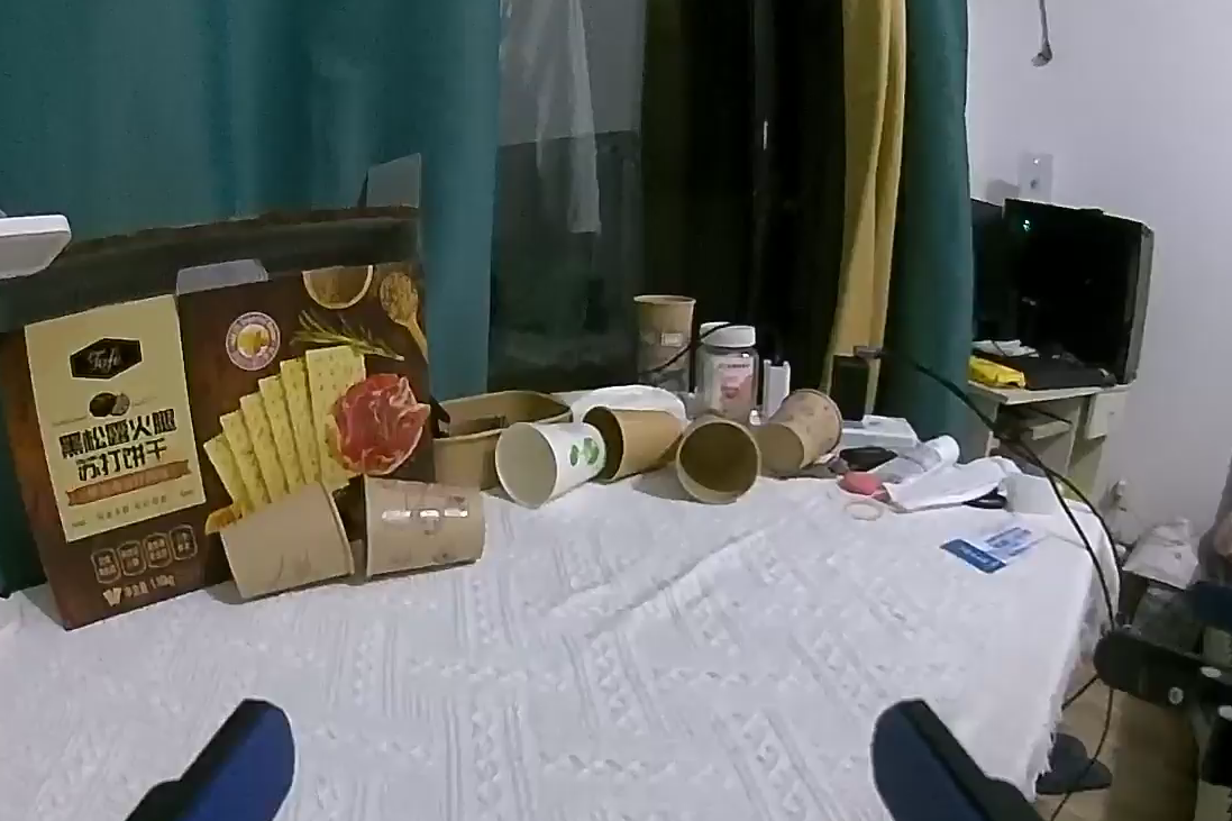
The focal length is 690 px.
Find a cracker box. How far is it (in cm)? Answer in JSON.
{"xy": [185, 375], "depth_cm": 41.0}
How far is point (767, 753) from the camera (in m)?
0.32
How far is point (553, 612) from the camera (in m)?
0.45
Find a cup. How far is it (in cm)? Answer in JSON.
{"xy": [541, 462], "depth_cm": 58.5}
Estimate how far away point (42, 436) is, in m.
0.35
